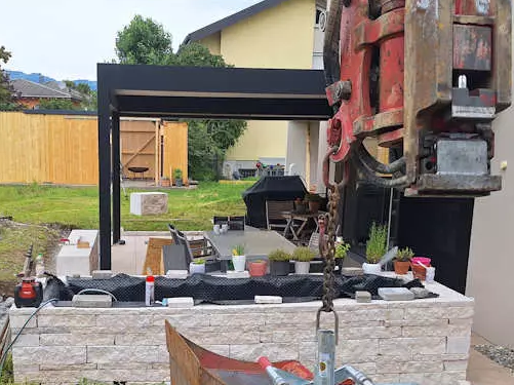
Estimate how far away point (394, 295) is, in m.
6.027
